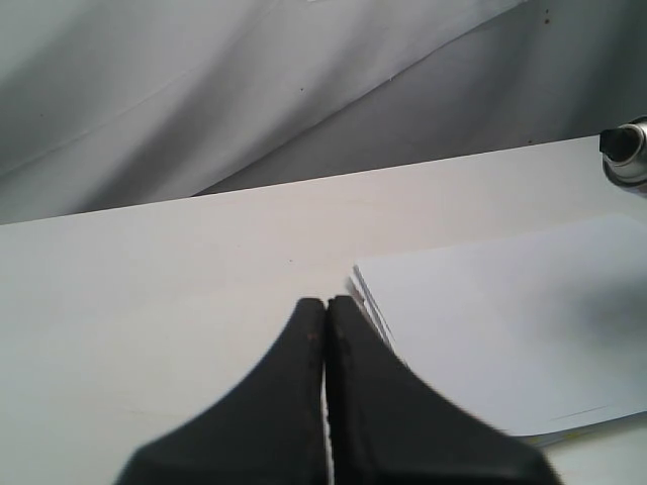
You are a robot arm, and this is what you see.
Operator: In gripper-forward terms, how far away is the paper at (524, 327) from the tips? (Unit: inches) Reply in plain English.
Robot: Still 9.9 in.
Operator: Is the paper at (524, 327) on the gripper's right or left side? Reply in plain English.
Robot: The answer is right.
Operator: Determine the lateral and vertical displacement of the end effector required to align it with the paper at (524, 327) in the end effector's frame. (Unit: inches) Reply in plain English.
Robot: It's 6.4 in to the right and 6.0 in down.
